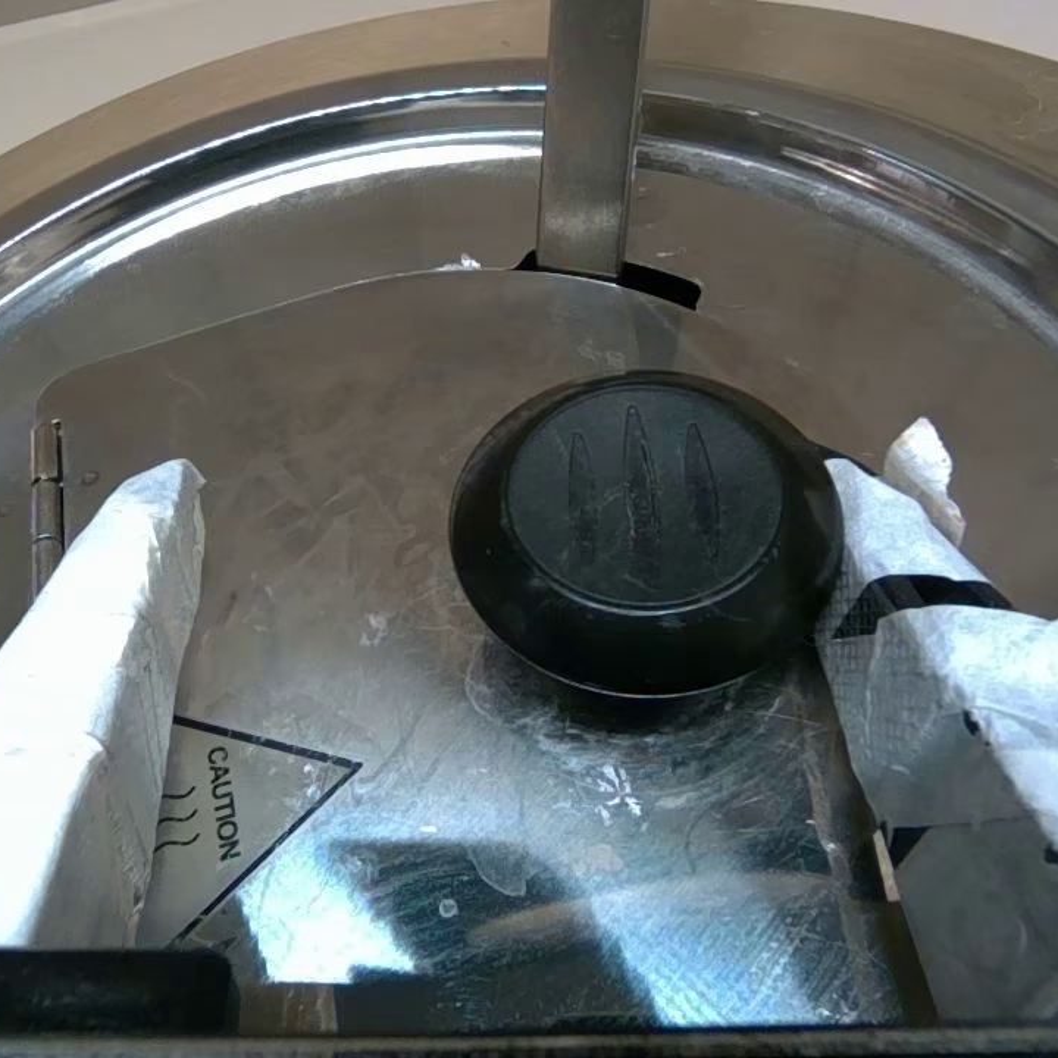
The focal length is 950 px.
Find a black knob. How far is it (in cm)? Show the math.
Pixel: (642, 509)
Endpoints: (451, 534), (841, 534)
Size in pixels = 841 - 451 = 390 px
Real size ≈ 4.3 cm
Distance from the camera = focal length * real size / size in pixels = 950 * 4.3 / 390 = 10.5 cm
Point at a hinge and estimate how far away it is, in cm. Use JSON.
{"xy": [47, 435], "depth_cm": 15.2}
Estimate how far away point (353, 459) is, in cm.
14.3
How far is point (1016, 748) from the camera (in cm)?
7.4
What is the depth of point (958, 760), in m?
0.08
